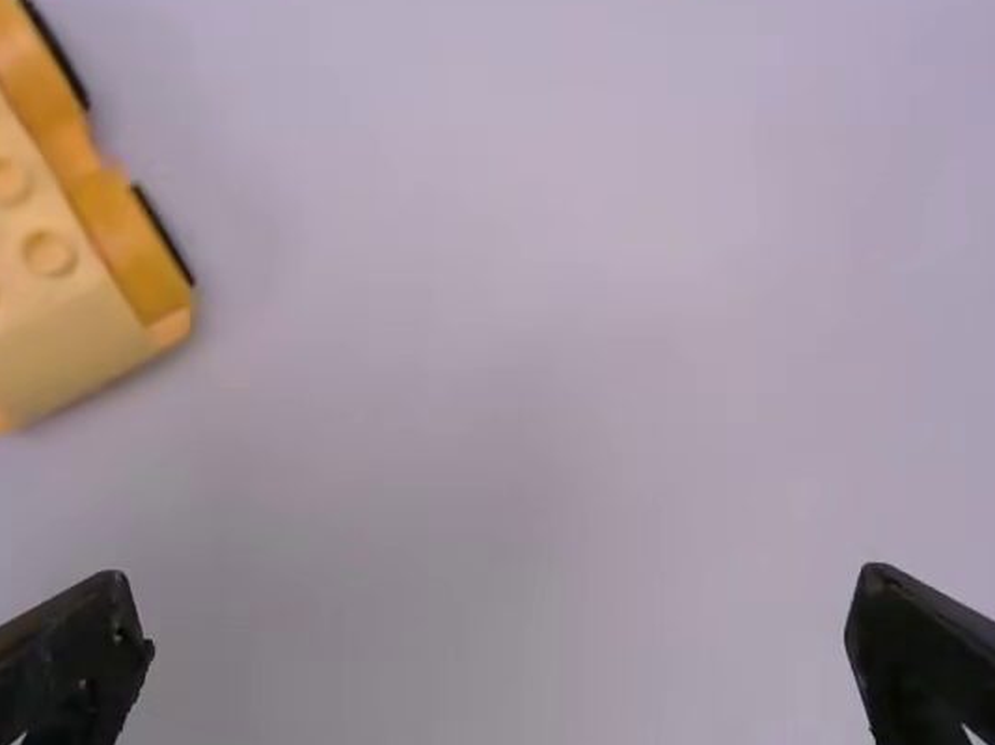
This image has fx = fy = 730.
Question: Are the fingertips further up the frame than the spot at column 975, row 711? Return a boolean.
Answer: True.

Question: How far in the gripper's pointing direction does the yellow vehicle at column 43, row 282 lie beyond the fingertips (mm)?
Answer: Approx. 59 mm.

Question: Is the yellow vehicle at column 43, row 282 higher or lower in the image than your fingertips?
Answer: Higher.

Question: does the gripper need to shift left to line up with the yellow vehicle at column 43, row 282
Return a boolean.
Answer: True

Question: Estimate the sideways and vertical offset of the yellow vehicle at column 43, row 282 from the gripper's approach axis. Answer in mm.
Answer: Left by 87 mm / up by 22 mm.

